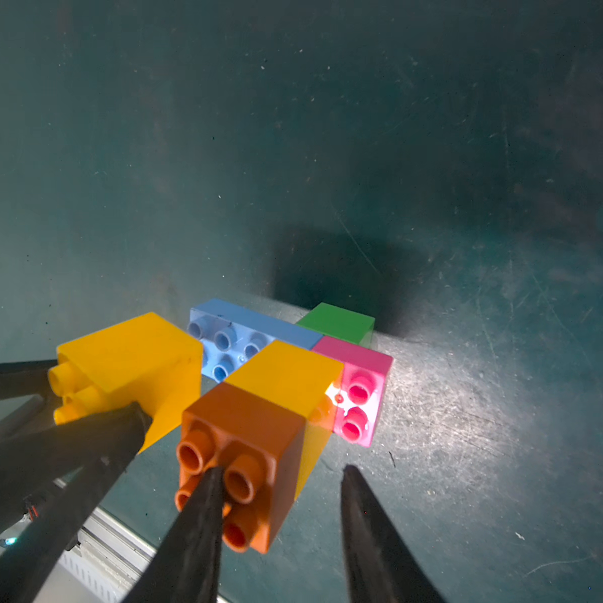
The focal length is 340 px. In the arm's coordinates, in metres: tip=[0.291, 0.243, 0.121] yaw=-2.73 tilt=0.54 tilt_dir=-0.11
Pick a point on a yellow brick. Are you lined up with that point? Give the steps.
Yellow brick: pixel (136, 361)
Going straight down, the gripper lands at: (273, 490)
Offset right in the image ≈ -0.056 m
Offset up in the image ≈ 0.024 m
Image right, in the arm's axes = (cos(yaw), sin(yaw)) = (cos(-2.73), sin(-2.73)) = (-0.916, -0.400)
Image up, in the arm's axes = (-sin(yaw), cos(yaw)) = (0.400, -0.916)
Move = offset right × image right + offset up × image up = -0.056 × (-0.916, -0.400) + 0.024 × (0.400, -0.916) = (0.061, 0.000) m
Goal = tip + move = (0.291, 0.243) + (0.061, 0.000) = (0.352, 0.243) m
Distance to move = √(0.061² + 0.000²) = 0.061 m
Lined up (within 0.02 m)? 0.061 ≥ 0.02, so no
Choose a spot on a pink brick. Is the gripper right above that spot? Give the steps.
Pink brick: pixel (368, 365)
Going straight down, the gripper lands at: (273, 490)
Offset right in the image ≈ 0.013 m
Offset up in the image ≈ 0.018 m
Image right, in the arm's axes = (cos(yaw), sin(yaw)) = (cos(-2.73), sin(-2.73)) = (-0.916, -0.400)
Image up, in the arm's axes = (-sin(yaw), cos(yaw)) = (0.400, -0.916)
Move = offset right × image right + offset up × image up = 0.013 × (-0.916, -0.400) + 0.018 × (0.400, -0.916) = (-0.005, -0.022) m
Goal = tip + move = (0.291, 0.243) + (-0.005, -0.022) = (0.286, 0.221) m
Distance to move = √((-0.005)² + (-0.022)²) = 0.023 m
Lined up (within 0.02 m)? 0.023 ≥ 0.02, so no
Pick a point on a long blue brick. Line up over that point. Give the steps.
Long blue brick: pixel (233, 331)
Going straight down, the gripper lands at: (273, 490)
Offset right in the image ≈ -0.048 m
Offset up in the image ≈ 0.022 m
Image right, in the arm's axes = (cos(yaw), sin(yaw)) = (cos(-2.73), sin(-2.73)) = (-0.916, -0.400)
Image up, in the arm's axes = (-sin(yaw), cos(yaw)) = (0.400, -0.916)
Move = offset right × image right + offset up × image up = -0.048 × (-0.916, -0.400) + 0.022 × (0.400, -0.916) = (0.053, -0.001) m
Goal = tip + move = (0.291, 0.243) + (0.053, -0.001) = (0.344, 0.242) m
Distance to move = √(0.053² + (-0.001)²) = 0.053 m
Lined up before moving (within 0.02 m)? 0.053 ≥ 0.02, so no
